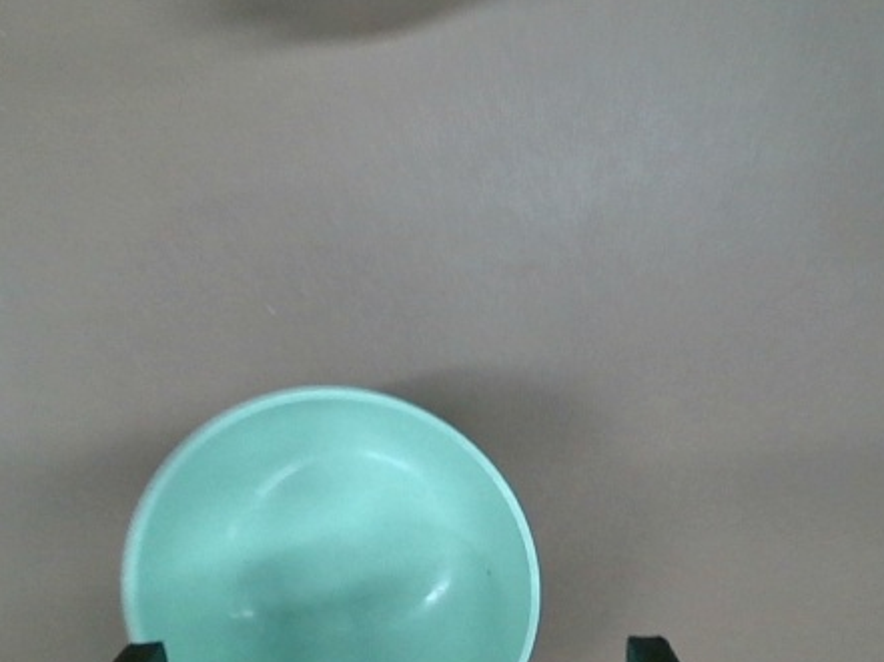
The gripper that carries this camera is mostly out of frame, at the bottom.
the green bowl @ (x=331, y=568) forward offset from the gripper tips along the gripper's pointing direction: 11.8 cm
the green bowl left-right relation to gripper: left
